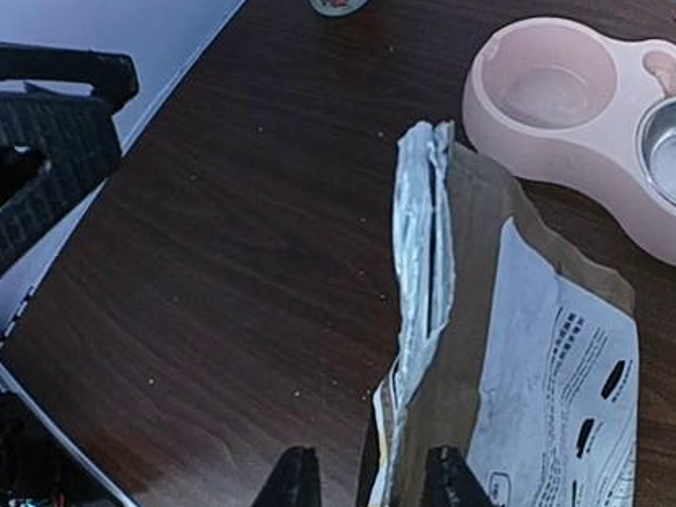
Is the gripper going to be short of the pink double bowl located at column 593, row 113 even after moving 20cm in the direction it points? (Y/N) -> Y
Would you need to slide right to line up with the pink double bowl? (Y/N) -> Y
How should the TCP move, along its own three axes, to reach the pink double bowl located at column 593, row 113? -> 19.9cm to the right / 4.5cm down / 37.4cm forward
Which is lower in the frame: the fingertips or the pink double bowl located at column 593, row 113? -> the fingertips
